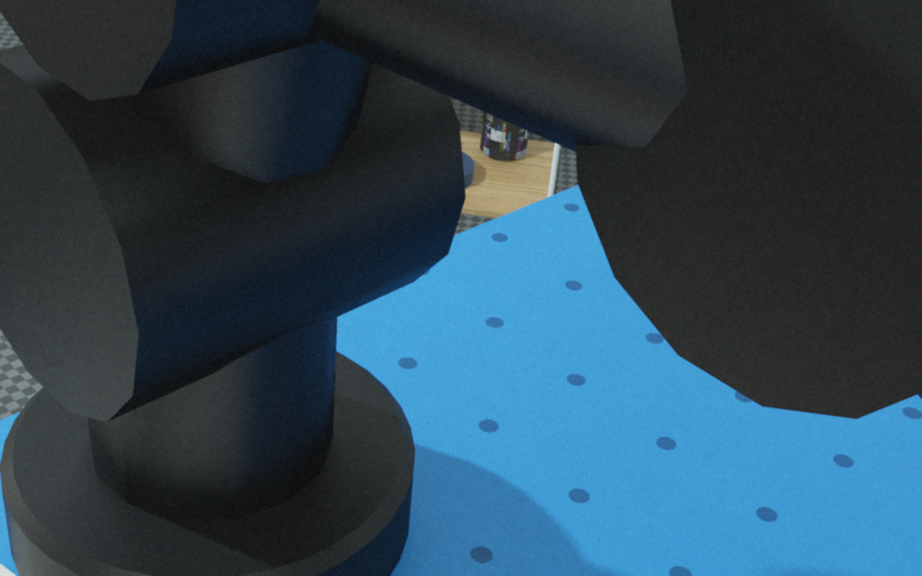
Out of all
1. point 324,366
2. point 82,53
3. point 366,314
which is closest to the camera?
point 82,53

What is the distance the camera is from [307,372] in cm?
39.0

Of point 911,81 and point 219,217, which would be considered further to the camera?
point 219,217

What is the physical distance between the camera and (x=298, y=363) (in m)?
0.384

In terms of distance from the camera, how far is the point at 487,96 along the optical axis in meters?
0.288

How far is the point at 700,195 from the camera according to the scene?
0.269 meters

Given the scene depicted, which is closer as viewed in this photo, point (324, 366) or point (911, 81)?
point (911, 81)

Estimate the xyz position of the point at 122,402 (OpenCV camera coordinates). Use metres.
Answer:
(-0.084, 0.028, 0.337)

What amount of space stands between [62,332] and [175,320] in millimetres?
44

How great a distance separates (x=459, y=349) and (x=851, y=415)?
0.288m

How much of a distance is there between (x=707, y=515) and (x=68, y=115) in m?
0.266

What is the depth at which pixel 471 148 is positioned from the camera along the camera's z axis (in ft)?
7.366

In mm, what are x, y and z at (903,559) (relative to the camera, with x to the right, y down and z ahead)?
(151, 93, 462)

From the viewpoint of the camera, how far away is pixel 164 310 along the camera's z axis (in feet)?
1.051

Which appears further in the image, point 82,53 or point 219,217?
point 219,217

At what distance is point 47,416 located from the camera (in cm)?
43.2

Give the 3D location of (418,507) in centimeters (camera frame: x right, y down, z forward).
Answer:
(-1.4, 7.5, 46.3)

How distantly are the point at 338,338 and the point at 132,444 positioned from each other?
0.159 meters

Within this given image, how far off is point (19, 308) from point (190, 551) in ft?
0.278

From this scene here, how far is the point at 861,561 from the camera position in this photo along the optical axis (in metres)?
0.459

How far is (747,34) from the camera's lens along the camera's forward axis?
24.8 cm

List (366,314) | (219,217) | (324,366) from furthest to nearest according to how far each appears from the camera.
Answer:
(366,314), (324,366), (219,217)

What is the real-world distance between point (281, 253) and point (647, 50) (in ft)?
0.391
